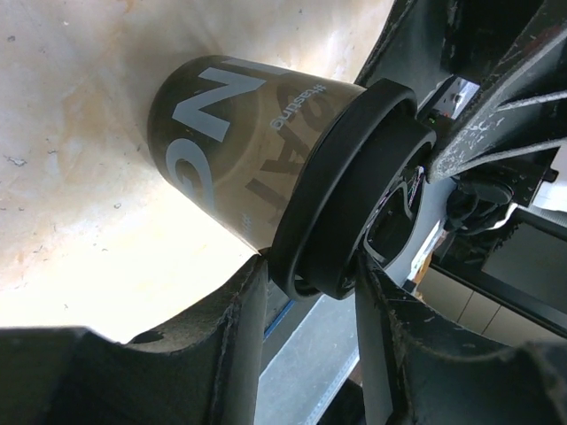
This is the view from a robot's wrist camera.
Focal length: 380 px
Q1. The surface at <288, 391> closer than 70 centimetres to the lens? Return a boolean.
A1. True

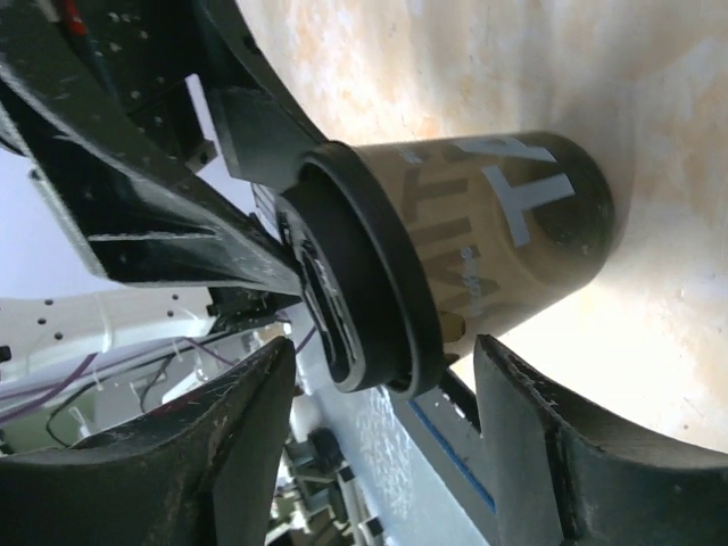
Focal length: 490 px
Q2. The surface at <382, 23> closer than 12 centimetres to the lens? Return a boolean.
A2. False

